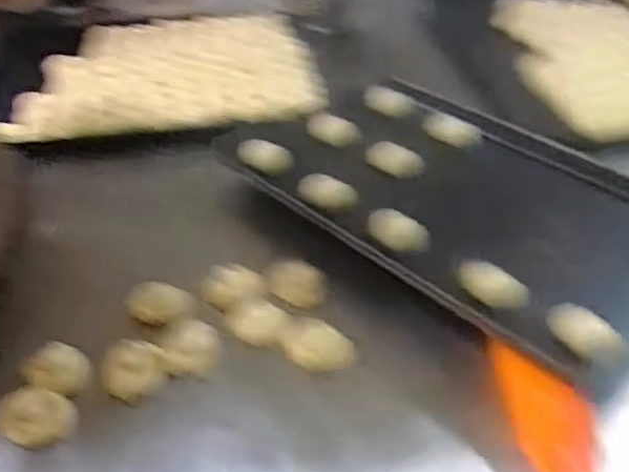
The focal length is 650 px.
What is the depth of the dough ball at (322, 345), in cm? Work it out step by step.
Endpoints: (280, 345), (354, 345)
Actual span ≈ 8.3 cm
Span in the image = 354 − 280 = 74 px
Distance from the camera = focal length × actual span / span in the image = 650 × 8.3 / 74 = 72.9 cm
